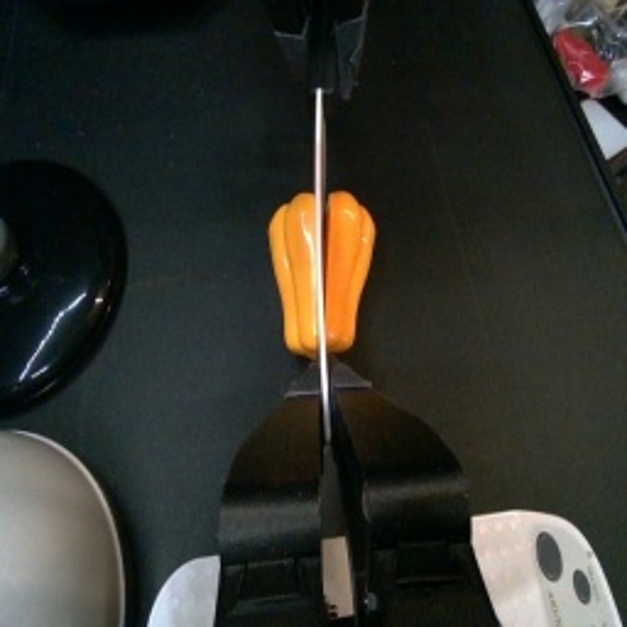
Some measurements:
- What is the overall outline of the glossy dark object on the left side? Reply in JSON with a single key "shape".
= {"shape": "round"}
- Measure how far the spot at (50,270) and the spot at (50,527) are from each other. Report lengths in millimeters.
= 93
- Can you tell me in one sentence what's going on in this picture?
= A gripper is positioned over a shiny orange, pepper-shaped object on a dark surface, with a glossy black round object and a grey metallic one partly visible on the left.
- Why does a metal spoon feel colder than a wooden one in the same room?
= Metal conducts heat away from your hand faster than wood does.
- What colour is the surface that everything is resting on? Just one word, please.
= Black
